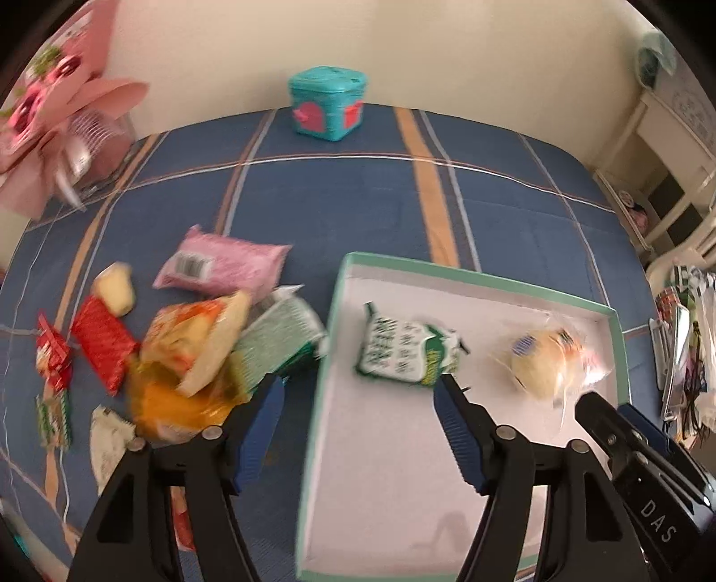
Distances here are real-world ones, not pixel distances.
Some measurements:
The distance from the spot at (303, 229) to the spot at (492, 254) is 7.1 inches.
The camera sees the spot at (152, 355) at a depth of 5.9 inches.
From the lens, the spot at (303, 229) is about 9.2 inches away.
